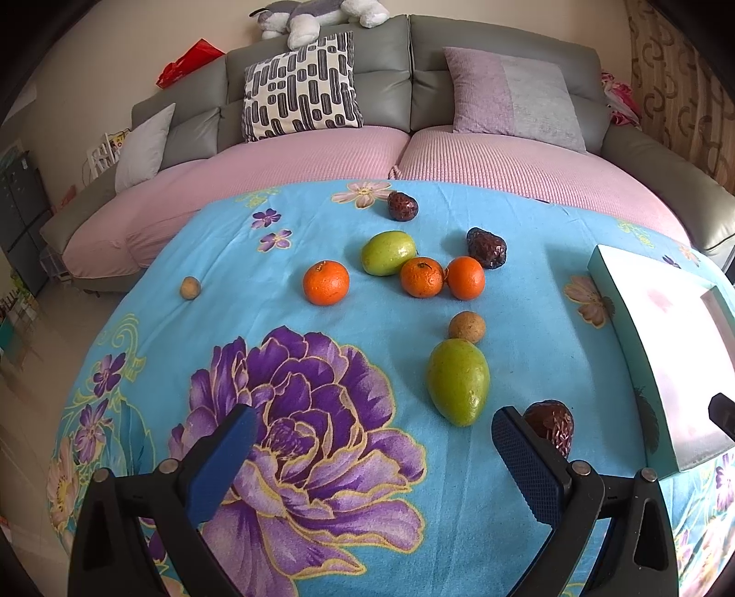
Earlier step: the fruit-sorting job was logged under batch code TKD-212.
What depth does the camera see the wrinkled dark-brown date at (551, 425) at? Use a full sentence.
The estimated depth of the wrinkled dark-brown date at (551, 425) from the camera is 12.9 cm.
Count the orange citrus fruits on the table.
There are three orange citrus fruits on the table.
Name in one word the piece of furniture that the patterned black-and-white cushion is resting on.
Sofa
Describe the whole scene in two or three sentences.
A table covered with a bright floral cloth holds scattered fruit and an open, shallow box at the right. Two dark gripper fingers reach in from the bottom of the view. Behind the table is a grey sofa with pink seat covers, cushions and a plush toy on top.
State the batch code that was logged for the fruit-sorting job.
The batch code was TKD-212.
